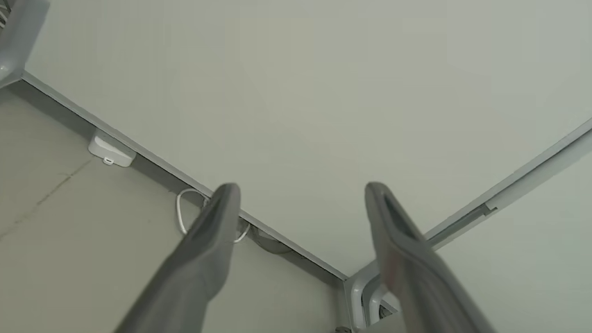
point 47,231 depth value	0.586 m
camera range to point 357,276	0.957 m
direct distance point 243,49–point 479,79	0.461 m
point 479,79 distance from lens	0.648 m
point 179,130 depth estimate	0.734 m
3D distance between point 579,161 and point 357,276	0.616 m
